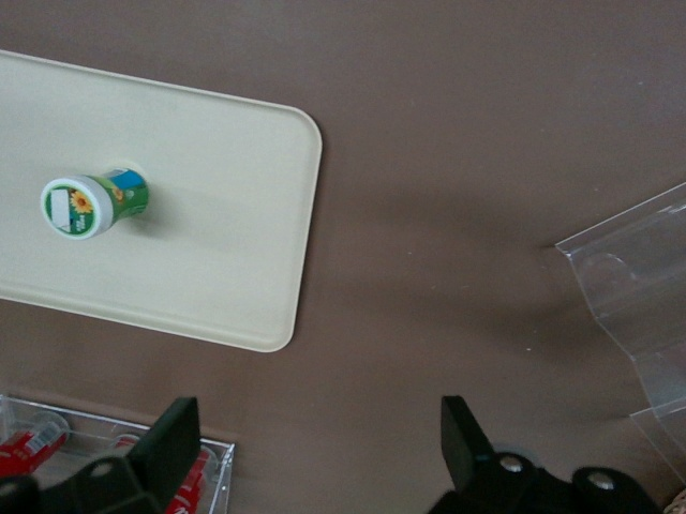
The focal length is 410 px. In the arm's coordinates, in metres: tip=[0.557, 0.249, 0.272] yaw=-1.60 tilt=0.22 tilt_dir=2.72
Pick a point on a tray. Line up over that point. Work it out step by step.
Tray: pixel (235, 269)
Where the gripper would land: (362, 219)
Offset right in the image ≈ -0.139 m
Offset up in the image ≈ -0.054 m
Image right, in the arm's axes = (cos(yaw), sin(yaw)) = (cos(-1.60), sin(-1.60)) = (-0.029, -1.000)
Image up, in the arm's axes = (-sin(yaw), cos(yaw)) = (1.000, -0.029)
Move = offset right × image right + offset up × image up = -0.139 × (-0.029, -1.000) + (-0.054) × (1.000, -0.029) = (-0.050, 0.141) m
New position = tip + move = (0.557, 0.249) + (-0.050, 0.141) = (0.507, 0.390) m
Length of the move = √((-0.050)² + 0.141²) = 0.150 m
Lined up to begin with (within 0.02 m)? 0.150 ≥ 0.02, so no
